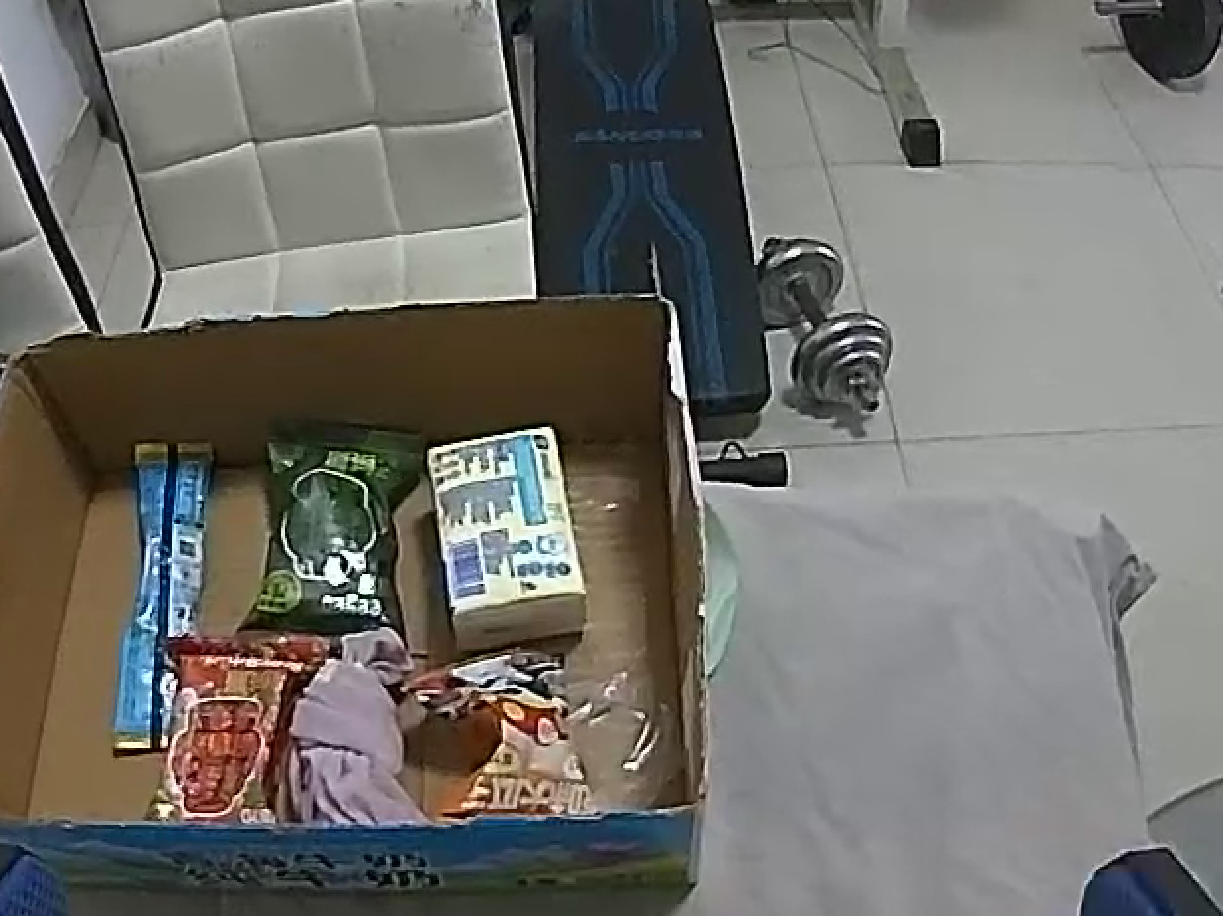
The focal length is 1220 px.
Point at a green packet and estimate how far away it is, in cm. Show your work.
Position in the image: (341, 479)
Opposite edges: (269, 524), (399, 539)
Size in the image = sqrt((399 - 269)^2 + (539 - 524)^2) = 131 px
Actual size: about 6.3 cm
Distance = focal length * actual size / size in the image = 1220 * 6.3 / 131 = 58.7 cm
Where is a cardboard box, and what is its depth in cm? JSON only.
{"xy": [10, 721], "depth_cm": 53.2}
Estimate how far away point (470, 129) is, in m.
1.128
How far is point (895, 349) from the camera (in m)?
1.627
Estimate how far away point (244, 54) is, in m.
1.053
